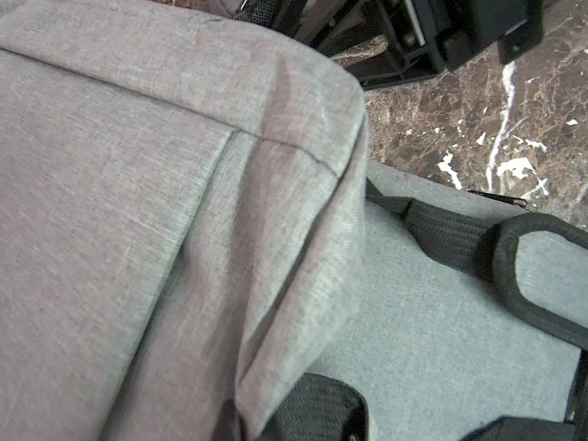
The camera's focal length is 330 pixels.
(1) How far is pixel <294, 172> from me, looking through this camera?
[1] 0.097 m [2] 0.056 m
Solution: [1]
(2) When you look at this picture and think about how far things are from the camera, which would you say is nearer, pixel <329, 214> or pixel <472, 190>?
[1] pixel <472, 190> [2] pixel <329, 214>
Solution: [2]
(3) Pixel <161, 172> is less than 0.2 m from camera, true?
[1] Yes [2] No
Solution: [1]
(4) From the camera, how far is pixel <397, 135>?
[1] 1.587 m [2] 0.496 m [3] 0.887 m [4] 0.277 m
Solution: [4]
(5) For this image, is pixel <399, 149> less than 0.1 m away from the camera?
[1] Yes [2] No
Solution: [2]
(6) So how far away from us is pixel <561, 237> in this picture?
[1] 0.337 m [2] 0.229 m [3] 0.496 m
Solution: [2]
